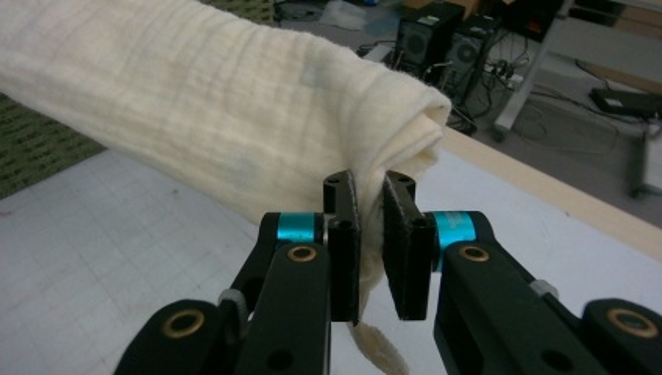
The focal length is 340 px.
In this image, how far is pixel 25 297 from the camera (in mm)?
241

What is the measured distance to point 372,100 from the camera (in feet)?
0.38

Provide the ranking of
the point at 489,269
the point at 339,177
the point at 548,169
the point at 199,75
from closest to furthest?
the point at 489,269 → the point at 339,177 → the point at 199,75 → the point at 548,169

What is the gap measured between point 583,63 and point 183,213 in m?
2.57

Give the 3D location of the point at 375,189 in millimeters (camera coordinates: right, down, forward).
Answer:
(14, 1, 105)

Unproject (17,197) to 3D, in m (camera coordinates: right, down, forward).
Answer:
(-0.280, 0.010, 0.302)

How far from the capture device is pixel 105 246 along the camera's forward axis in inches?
10.77

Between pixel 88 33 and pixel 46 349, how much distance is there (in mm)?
199

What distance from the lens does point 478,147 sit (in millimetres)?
421

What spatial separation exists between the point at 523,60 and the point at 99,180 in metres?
2.41

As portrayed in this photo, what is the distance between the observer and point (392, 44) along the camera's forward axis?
2235 mm

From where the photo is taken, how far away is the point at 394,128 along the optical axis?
0.11 metres

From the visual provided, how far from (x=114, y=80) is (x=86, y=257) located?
0.17 meters

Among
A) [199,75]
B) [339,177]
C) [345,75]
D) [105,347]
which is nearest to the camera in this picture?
[339,177]

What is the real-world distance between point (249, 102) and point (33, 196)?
288mm

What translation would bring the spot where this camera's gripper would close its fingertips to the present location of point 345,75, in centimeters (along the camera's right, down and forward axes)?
(-0.3, -4.9, 1.6)

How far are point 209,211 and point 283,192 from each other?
19.1cm

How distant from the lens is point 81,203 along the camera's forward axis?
0.30m

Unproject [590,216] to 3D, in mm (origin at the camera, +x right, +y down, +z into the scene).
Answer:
(267, 30, 345)

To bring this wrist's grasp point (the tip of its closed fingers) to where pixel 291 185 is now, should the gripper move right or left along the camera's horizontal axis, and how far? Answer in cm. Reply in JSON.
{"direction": "left", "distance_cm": 2.5}

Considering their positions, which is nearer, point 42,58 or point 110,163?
point 42,58

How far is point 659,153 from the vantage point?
1.38 metres

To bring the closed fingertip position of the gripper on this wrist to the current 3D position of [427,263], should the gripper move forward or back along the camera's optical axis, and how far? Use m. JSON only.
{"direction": "back", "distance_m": 0.036}

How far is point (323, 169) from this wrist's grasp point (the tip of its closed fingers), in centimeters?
2.6

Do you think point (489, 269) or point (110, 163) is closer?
point (489, 269)

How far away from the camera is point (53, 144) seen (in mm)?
310

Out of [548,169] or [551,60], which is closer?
[548,169]
